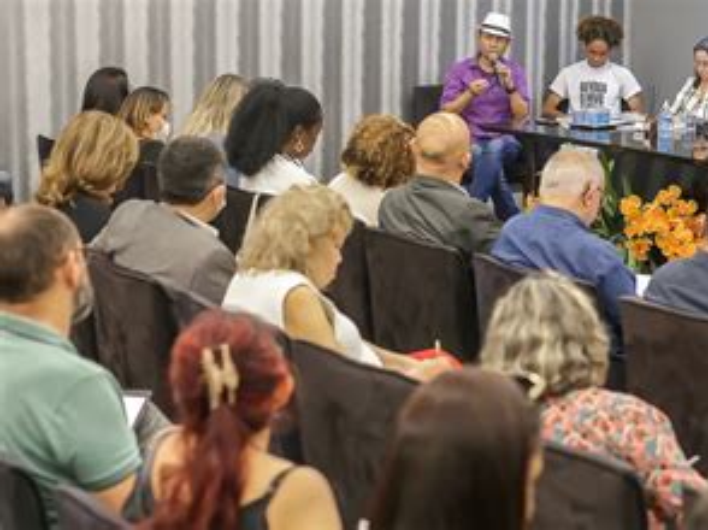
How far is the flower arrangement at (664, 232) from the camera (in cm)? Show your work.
Endpoints: (622, 238), (701, 214)
Actual span ≈ 28.7 cm
Span in pixels = √((701 − 622)² + (238 − 214)²) = 83 px
Focal length ≈ 1720 px
Distance from the camera = focal length × actual span ÷ span in pixels = 1720 × 28.7 ÷ 83 = 594.7 cm
